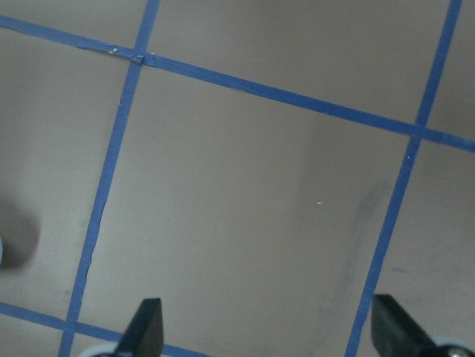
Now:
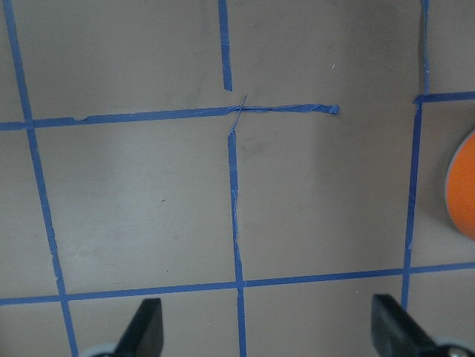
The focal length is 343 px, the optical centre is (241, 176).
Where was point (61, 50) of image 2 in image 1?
[153, 252]
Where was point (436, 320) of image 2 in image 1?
out of view
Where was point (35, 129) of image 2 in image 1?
[77, 334]
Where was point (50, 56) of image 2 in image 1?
[136, 255]
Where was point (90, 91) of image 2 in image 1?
[167, 312]
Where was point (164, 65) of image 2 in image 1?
[276, 311]
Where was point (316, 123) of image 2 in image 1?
out of view
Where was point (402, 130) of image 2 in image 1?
out of view
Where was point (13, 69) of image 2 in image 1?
[81, 255]
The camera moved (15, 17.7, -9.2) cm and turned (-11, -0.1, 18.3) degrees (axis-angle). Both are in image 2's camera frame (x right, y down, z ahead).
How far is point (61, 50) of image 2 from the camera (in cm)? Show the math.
In image 1: (153, 252)
Lens distortion: small
Without the rotation = (153, 252) rotated by (11, 0.1, -18.3) degrees = (173, 209)
Shift in y = 209 - 50 = 159 px
Pixels from centre = 209 - 176 = 33 px
Depth = (focal length × move down - pixels from centre × move ahead) / shift = (343 × 17.7 - 33 × (-9.2)) / 159 = (6071.1 - (-303.6)) / 159 = 6374.7 / 159 = 40.1 cm
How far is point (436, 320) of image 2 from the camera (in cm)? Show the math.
In image 1: out of view, so can't triangulate
Depth by eye ≈ 51.8 cm
